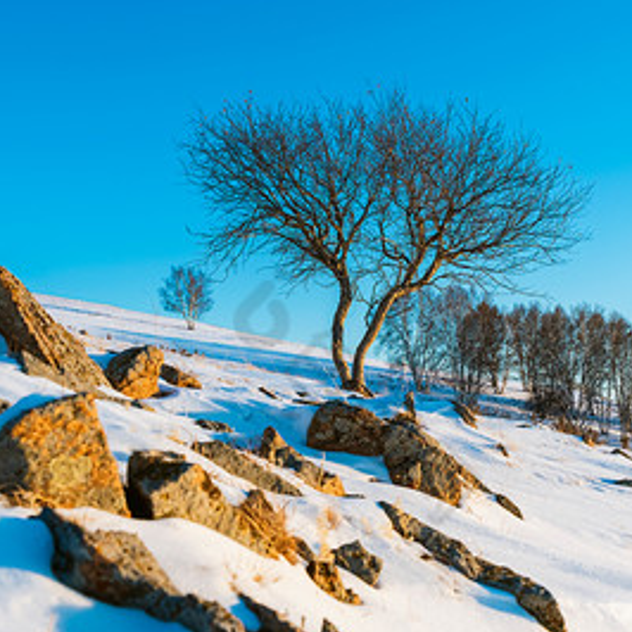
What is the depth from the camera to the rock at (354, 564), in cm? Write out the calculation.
Opposite edges: (331, 550), (379, 579)
Real size parallel to the image plane ~ 31.6 cm
Size in pixels = sqrt((379 - 331)**2 + (579 - 550)**2) = 56 px
Focal length ~ 650 px
Depth = focal length * real size / size in pixels = 650 * 31.6 / 56 = 366.8 cm
